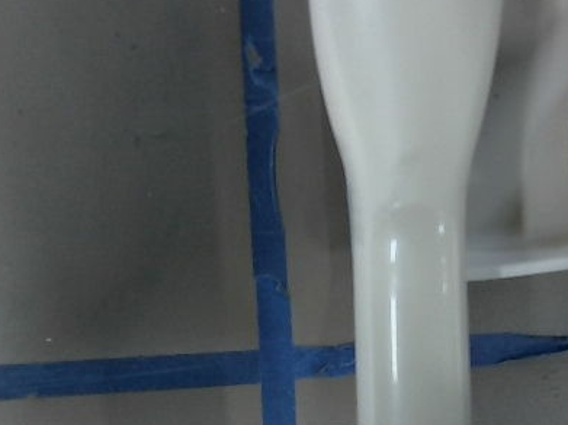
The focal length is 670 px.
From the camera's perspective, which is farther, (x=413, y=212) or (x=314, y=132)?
(x=314, y=132)

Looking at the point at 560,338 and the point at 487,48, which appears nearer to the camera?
the point at 487,48

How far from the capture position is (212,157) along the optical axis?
0.204m

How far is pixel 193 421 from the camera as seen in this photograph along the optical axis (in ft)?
0.657

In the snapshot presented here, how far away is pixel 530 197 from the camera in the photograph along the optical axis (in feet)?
0.650

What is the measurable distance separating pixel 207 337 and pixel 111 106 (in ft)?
0.241

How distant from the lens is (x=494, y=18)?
0.460 ft

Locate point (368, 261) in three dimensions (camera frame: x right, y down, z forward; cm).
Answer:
(1.8, 1.0, 14.0)

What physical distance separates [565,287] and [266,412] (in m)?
0.099

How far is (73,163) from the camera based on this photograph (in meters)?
0.204

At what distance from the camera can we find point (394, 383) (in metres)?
0.133

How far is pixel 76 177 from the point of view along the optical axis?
20.4cm

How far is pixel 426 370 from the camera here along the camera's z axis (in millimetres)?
133

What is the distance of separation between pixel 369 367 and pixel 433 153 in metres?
0.046

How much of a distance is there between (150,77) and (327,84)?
0.076m

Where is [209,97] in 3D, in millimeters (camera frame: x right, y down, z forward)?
(-22, -34, 205)

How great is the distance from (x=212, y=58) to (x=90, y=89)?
1.43 inches

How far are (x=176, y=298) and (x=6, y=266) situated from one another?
4.9cm

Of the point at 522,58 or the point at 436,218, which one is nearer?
the point at 436,218

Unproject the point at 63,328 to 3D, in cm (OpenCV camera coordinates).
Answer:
(-6.3, 3.4, 20.2)

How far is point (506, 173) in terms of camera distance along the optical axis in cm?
19.9
